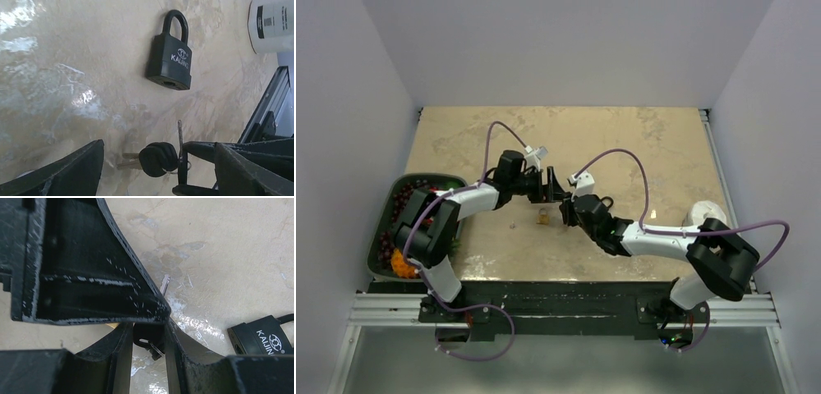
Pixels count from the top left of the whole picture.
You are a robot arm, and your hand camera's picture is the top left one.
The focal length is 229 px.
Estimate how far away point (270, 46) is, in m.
0.454
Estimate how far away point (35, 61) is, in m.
0.163
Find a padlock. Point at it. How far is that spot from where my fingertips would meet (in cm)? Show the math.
Where the fingertips would meet: pixel (157, 145), depth: about 14.8 cm
Padlock: pixel (169, 62), depth: about 23.8 cm
Forward = object depth - fingertip depth = 23.8 - 14.8 = 9.0 cm
Right of the fingertips: about 0.8 cm
Down from the fingertips: about -7.2 cm
Straight-line distance = sqrt(forward^2 + right^2 + down^2) = sqrt(9.0^2 + 0.8^2 + (-7.2)^2) = 11.6 cm
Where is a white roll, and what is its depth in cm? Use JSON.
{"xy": [286, 18], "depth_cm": 40.3}
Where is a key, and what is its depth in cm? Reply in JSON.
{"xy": [158, 160], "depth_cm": 18.3}
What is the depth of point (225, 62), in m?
0.389
